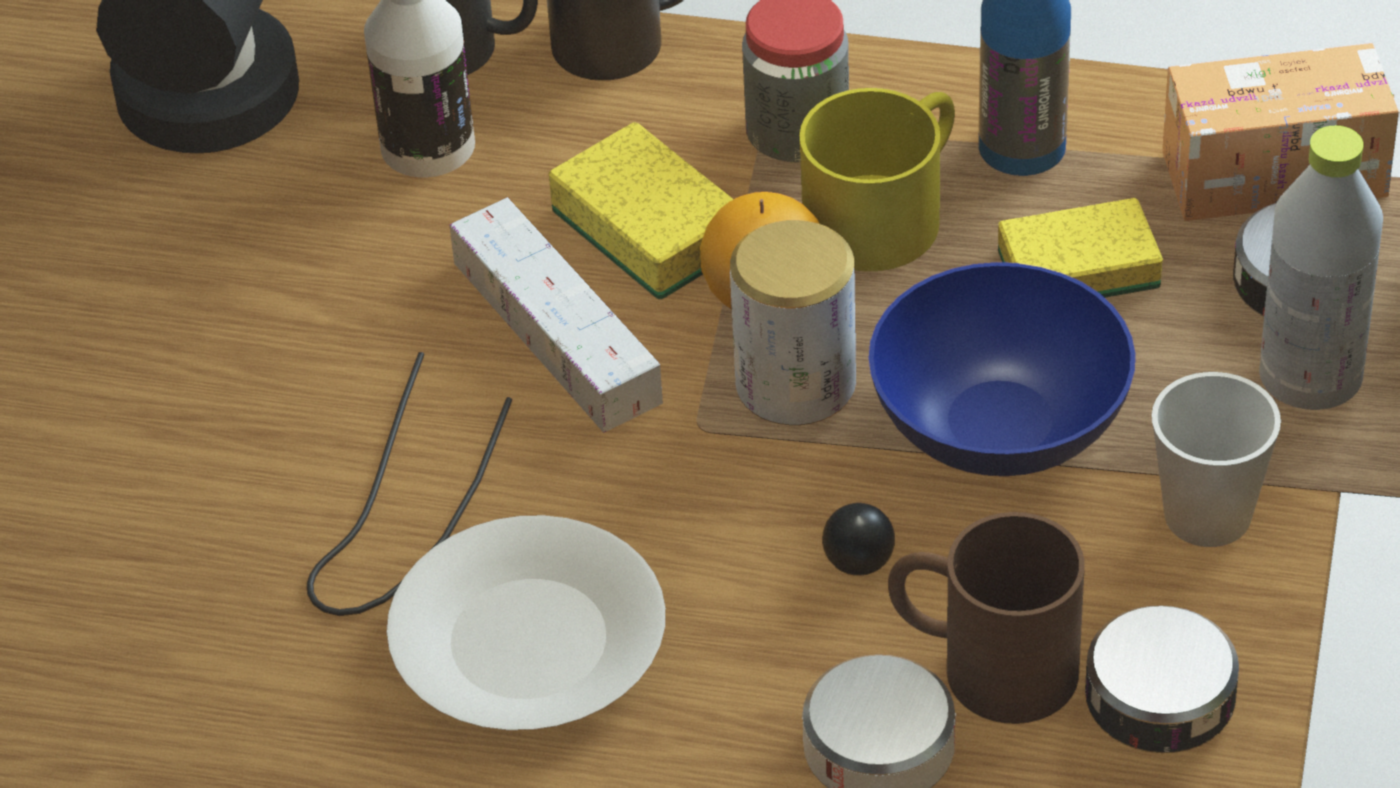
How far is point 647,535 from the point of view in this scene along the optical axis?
2208 mm

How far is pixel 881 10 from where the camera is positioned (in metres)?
3.662

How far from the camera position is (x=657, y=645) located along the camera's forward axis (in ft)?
6.963

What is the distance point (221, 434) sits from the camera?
7.478 ft

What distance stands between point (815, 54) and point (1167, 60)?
129.9cm

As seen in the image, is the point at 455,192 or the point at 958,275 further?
the point at 455,192

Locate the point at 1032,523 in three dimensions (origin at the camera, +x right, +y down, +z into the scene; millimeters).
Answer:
(186, 73, 2081)

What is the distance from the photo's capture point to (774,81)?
2369mm

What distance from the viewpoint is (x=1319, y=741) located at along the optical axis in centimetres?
301.6

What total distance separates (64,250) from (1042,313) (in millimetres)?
634

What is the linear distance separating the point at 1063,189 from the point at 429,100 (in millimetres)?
412

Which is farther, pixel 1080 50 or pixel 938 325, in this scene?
pixel 1080 50

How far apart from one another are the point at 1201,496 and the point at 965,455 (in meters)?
0.139

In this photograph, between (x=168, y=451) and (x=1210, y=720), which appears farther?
(x=168, y=451)

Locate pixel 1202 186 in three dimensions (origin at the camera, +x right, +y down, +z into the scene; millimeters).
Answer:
(318, -131, 2350)

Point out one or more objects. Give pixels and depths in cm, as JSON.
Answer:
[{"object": "can", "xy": [793, 322], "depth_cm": 219.3}]

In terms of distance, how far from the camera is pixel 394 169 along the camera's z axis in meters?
2.436

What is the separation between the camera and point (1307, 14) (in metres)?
3.631
